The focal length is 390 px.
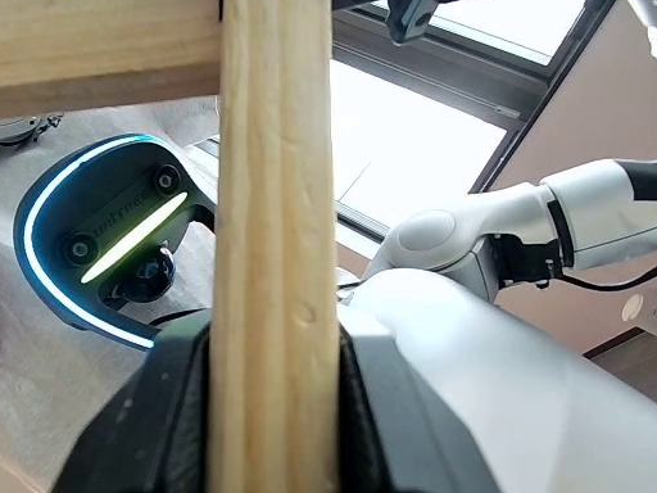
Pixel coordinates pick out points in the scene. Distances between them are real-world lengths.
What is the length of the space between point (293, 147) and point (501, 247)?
0.27 m

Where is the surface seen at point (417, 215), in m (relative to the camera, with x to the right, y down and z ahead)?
(0.070, -0.024, 0.322)

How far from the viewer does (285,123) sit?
3.26 inches

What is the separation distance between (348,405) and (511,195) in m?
0.29

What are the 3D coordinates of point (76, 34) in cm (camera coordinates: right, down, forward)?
(-6.5, -5.4, 10.1)

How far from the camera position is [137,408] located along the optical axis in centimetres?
5.5

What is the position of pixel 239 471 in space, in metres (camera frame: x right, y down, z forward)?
(-0.015, 0.039, 0.062)

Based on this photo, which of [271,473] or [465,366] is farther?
[465,366]

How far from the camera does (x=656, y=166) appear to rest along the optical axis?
12.53 inches

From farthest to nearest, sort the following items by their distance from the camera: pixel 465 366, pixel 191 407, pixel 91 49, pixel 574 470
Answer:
pixel 465 366 → pixel 574 470 → pixel 91 49 → pixel 191 407

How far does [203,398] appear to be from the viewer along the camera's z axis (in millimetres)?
66

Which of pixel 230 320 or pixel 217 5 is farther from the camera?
pixel 217 5

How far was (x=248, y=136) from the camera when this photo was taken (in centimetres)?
8.1

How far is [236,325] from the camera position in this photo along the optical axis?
69 mm

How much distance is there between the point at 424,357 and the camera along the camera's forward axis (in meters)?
0.22

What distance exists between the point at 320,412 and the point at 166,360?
0.096ft

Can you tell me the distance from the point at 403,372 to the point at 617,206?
314mm

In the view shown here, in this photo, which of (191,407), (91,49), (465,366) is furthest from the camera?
(465,366)

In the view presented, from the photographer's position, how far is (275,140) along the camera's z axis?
0.268 ft

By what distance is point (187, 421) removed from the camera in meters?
0.06

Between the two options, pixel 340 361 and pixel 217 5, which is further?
pixel 217 5

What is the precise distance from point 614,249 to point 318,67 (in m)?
0.31
